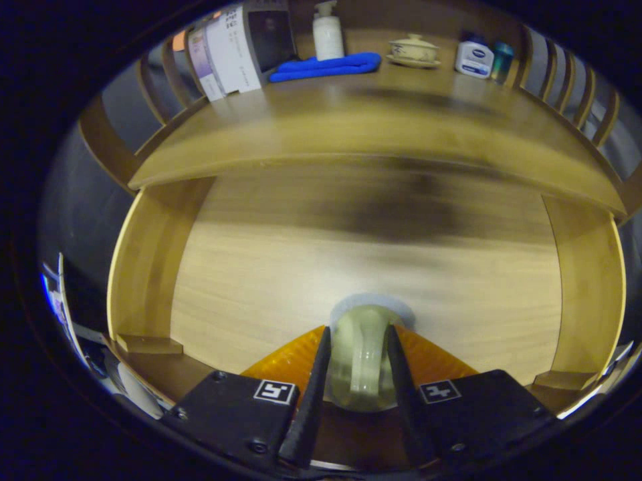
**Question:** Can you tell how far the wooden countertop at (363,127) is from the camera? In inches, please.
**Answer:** The depth is 4.5 in.

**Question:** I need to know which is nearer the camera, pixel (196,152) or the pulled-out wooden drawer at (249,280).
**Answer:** Should be pixel (196,152).

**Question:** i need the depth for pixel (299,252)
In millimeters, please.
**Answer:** Pixel (299,252) sits about 227 mm away.

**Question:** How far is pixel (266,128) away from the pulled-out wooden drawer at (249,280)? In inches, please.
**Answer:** roughly 6.6 in

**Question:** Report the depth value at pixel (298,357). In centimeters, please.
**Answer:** Roughly 9.7 cm from the viewpoint.

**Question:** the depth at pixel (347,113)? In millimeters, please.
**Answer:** I'd estimate 127 mm.

